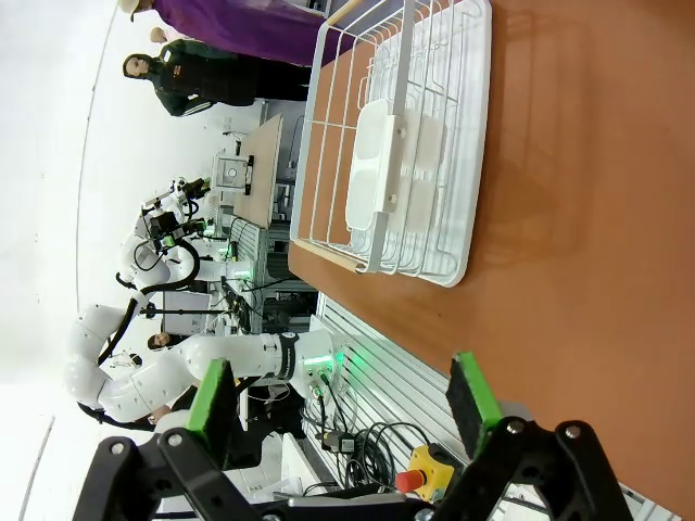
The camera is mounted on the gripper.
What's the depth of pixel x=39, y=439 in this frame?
289.1 centimetres.
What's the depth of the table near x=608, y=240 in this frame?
32.2 centimetres.
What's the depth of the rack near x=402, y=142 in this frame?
41.3 centimetres.
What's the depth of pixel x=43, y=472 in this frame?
252.8 centimetres.
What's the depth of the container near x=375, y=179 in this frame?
43.6 centimetres.
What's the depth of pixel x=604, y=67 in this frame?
30.9 centimetres.
